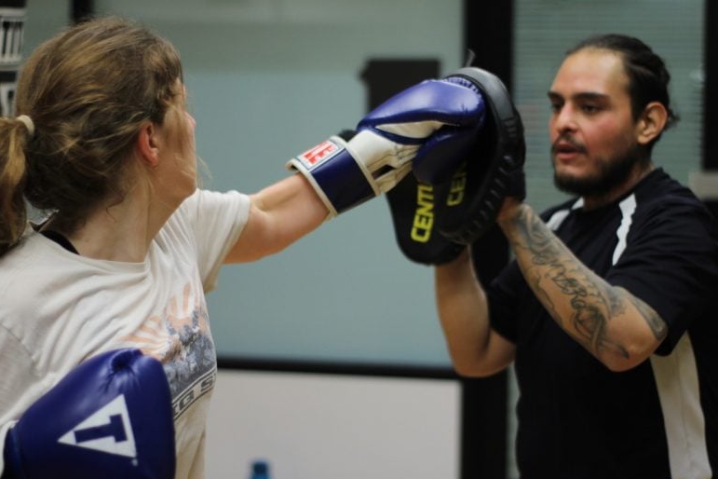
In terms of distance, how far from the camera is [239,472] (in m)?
4.02

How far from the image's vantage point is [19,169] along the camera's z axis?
4.68 ft

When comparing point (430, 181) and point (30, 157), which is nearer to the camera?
point (30, 157)

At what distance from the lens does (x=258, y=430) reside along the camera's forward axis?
3990mm

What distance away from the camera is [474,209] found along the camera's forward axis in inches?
72.3

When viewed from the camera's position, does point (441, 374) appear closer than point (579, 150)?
No

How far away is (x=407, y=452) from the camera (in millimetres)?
3885

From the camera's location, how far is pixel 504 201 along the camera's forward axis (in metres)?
1.85

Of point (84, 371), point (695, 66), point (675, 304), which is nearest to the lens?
point (84, 371)

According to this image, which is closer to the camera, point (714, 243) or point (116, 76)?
point (116, 76)

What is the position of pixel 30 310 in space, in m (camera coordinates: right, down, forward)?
(-0.42, 0.09, 1.38)

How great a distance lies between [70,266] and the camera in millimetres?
1445

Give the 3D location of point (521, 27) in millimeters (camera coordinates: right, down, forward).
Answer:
(566, -740, 3804)

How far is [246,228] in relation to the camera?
71.3 inches

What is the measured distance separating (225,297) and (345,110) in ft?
2.72

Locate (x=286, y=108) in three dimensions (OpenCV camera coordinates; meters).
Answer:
(-0.26, -0.48, 3.97)

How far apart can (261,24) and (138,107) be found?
101 inches

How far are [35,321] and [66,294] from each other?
0.06 m

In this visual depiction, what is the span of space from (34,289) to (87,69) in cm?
30

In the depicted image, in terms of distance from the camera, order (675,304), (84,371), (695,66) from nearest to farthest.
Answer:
(84,371) → (675,304) → (695,66)

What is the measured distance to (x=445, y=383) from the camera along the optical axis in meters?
3.85

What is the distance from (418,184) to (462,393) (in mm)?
1902

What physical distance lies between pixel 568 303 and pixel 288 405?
2366mm
